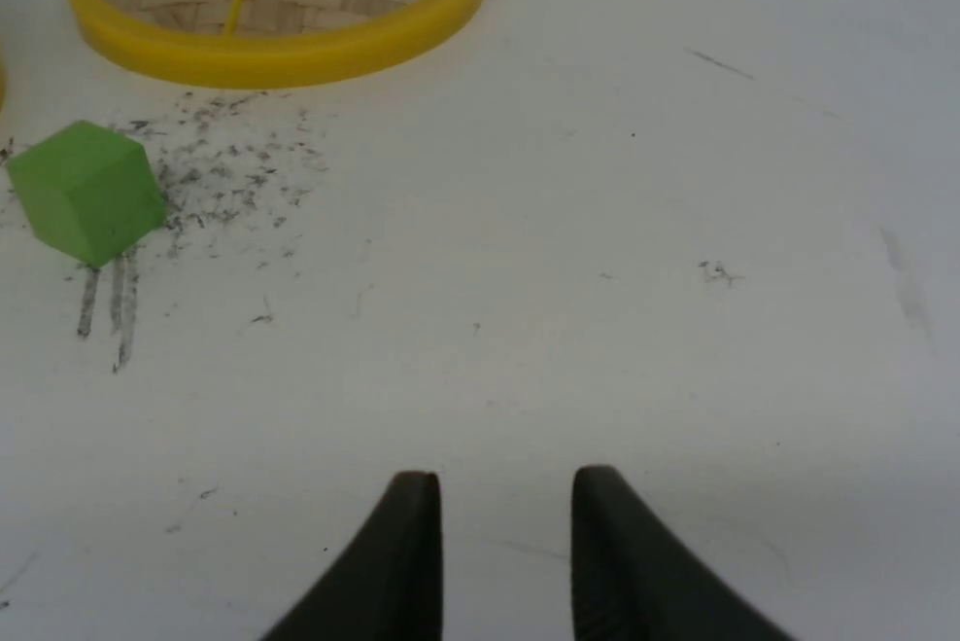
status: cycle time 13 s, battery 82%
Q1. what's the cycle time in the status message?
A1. 13 s

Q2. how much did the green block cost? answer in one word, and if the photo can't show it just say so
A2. unknown

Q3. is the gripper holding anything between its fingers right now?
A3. no, there's nothing between the fingers.

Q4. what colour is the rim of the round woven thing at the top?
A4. yellow

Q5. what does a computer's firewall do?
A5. filters network traffic

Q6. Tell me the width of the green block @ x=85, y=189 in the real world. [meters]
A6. 0.044m

